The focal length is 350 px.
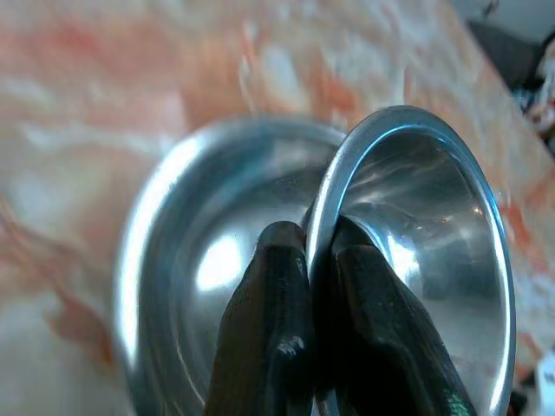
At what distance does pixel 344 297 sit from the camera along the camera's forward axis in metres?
0.066

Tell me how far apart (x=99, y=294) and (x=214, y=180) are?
0.078 metres

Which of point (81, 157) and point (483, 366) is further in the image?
point (81, 157)

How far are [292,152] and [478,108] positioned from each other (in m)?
0.327

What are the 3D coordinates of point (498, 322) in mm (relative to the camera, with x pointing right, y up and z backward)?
(91, -47, -145)

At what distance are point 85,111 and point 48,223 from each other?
0.221 feet

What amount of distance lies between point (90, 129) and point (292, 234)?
15.6 centimetres

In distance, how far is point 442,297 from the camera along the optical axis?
155 mm

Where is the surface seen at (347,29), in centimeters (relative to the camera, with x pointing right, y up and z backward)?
(7.3, 19.5, -37.5)

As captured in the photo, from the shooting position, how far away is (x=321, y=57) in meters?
0.321

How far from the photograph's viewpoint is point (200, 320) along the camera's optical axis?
0.153m

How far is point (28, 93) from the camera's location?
180 millimetres

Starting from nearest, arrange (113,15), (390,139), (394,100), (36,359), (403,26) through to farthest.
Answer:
1. (390,139)
2. (36,359)
3. (113,15)
4. (394,100)
5. (403,26)

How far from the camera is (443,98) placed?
15.85 inches

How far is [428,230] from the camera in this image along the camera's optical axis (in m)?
0.156

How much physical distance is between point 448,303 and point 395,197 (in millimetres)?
53

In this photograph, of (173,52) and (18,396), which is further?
(173,52)

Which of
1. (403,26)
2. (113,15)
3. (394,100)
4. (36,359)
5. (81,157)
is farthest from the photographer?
(403,26)

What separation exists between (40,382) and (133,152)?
0.367 feet

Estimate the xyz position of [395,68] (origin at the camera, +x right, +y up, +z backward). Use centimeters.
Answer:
(12.6, 15.6, -38.2)

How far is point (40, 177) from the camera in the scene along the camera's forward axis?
0.164 meters

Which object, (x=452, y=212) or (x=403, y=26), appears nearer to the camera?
(x=452, y=212)

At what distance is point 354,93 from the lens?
31.7cm
